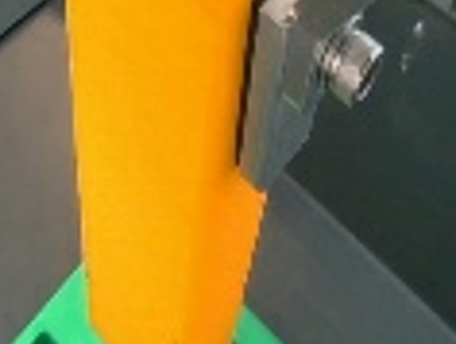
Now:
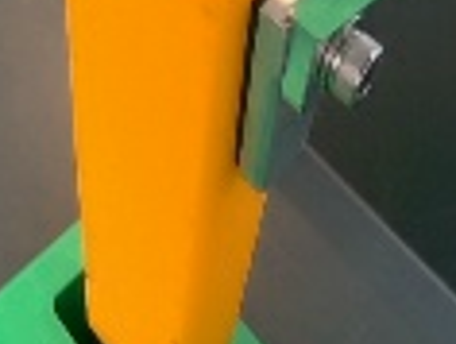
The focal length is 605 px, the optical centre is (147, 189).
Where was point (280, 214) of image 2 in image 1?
hidden
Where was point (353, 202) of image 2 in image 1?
[293, 186]
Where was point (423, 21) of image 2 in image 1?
hidden
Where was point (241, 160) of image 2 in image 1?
on the gripper
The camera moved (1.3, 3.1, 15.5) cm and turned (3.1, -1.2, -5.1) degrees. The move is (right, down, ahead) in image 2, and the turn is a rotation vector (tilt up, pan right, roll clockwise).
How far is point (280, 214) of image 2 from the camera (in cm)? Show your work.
In image 1: hidden, so can't triangulate
Estimated depth ≈ 33.9 cm
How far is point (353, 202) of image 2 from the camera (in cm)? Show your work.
In image 1: (293, 186)
Lens distortion: small
Corrected for the turn = (293, 186) rotated by (-3.1, 1.2, 5.1) degrees = (305, 232)
Shift in x = 305 - 353 = -48 px
Pixels from centre = 305 - 147 = 158 px
Depth = (focal length * move right - pixels from centre * move ahead) / shift = (605 * 1.3 - 158 * 15.5) / (-48) = (786.5 - 2449) / (-48) = -1662.5 / (-48) = 34.6 cm
